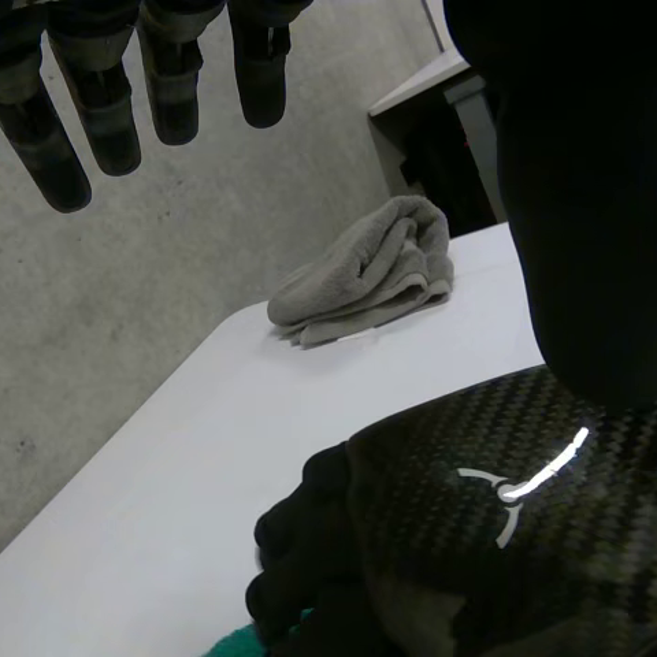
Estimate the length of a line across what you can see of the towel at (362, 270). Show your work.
Actual size ≈ 24.5 cm
Edges: (267, 310), (447, 236)
Size in pixels = √((447 - 267)² + (310 - 236)²) = 195 px
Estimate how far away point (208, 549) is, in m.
0.417
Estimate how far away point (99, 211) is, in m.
0.812
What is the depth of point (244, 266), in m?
1.055
